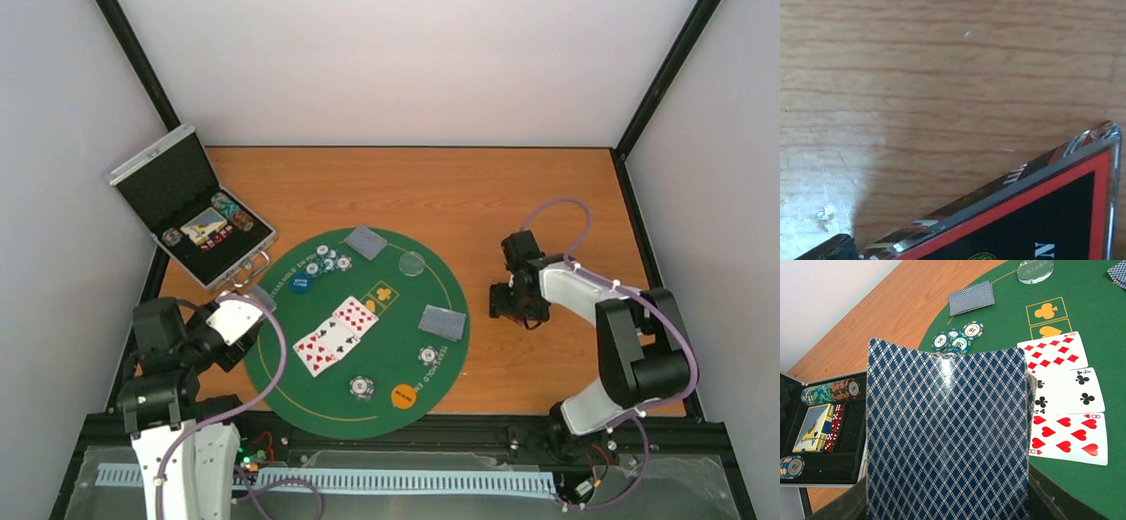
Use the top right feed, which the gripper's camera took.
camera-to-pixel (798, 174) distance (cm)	10
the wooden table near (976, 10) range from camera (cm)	8
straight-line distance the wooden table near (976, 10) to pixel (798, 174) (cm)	6
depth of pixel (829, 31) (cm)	9
